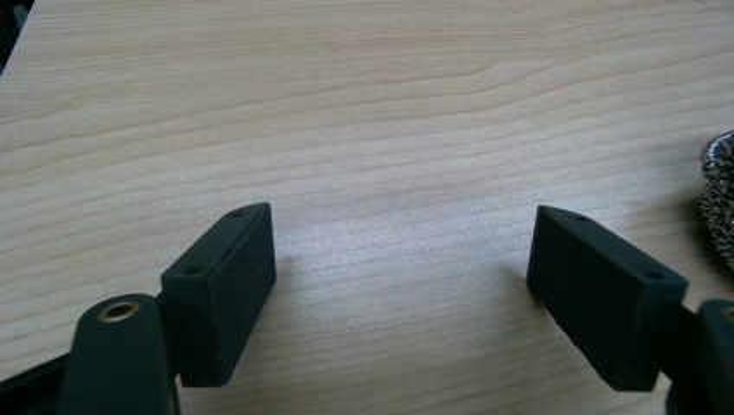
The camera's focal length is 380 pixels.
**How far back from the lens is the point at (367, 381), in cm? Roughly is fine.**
around 9 centimeters

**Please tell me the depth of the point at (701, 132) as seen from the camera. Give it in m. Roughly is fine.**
around 0.13 meters

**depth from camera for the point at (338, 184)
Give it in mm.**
around 120 millimeters

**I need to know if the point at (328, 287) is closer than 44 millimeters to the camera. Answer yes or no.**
no

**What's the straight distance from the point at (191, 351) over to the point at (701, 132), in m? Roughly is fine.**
around 0.17 meters

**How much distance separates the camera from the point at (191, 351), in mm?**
around 64 millimeters

